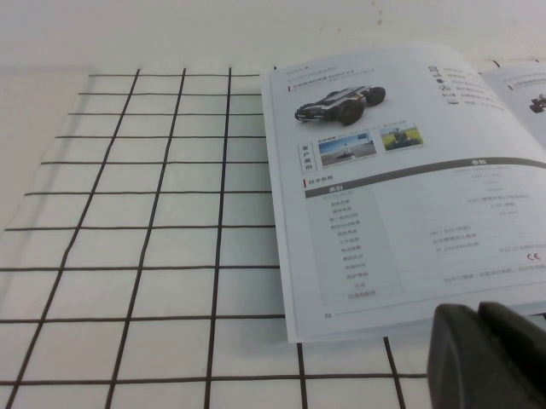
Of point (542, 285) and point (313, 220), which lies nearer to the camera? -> Point (542, 285) is in front.
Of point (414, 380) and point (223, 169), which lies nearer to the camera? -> Point (414, 380) is in front.
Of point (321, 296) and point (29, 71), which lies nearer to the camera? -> Point (321, 296) is in front.
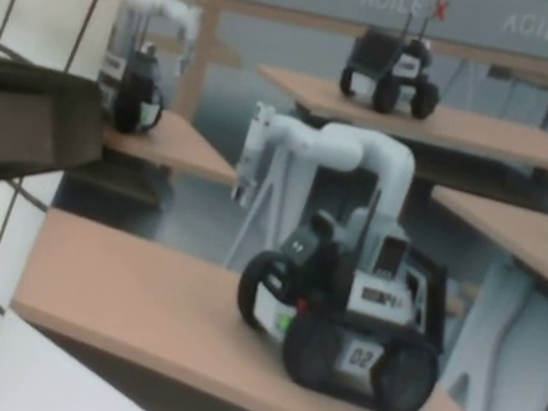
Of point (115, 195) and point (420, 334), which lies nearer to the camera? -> Point (420, 334) is in front.
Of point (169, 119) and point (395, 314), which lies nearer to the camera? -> Point (395, 314) is in front.
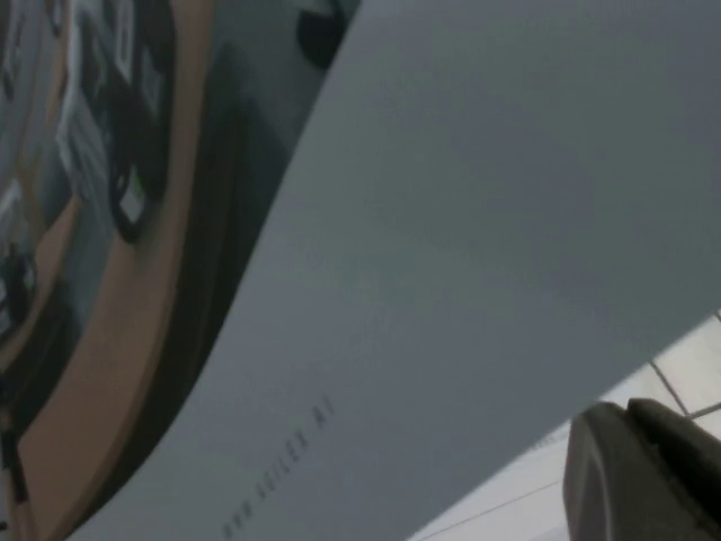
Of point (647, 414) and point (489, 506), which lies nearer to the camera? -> Point (647, 414) is in front.
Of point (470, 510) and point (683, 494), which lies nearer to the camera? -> Point (683, 494) is in front.
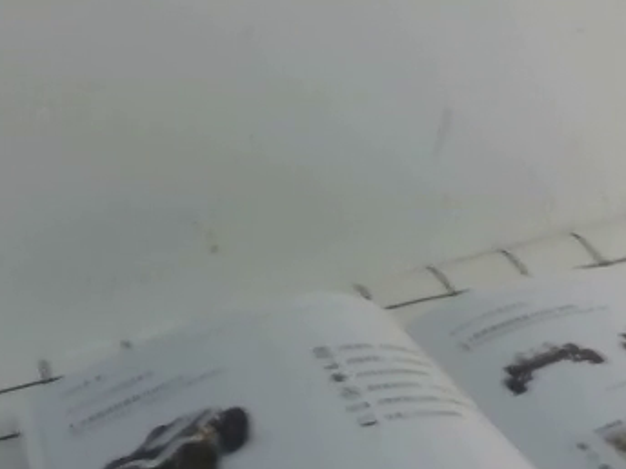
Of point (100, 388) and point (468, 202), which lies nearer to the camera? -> Point (100, 388) is in front.
